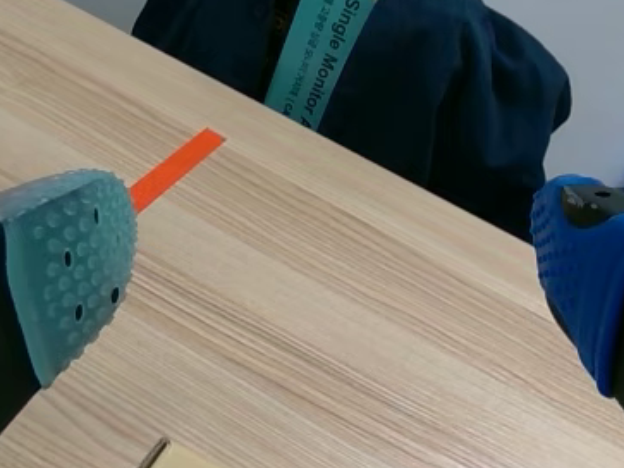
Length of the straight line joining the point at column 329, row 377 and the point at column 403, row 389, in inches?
1.9in
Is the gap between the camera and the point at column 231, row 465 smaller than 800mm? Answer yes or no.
Yes
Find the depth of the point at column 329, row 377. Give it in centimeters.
41.5cm
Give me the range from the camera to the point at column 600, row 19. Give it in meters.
1.345m
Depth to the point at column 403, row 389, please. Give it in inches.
16.6in
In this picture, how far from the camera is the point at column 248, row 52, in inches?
24.5in
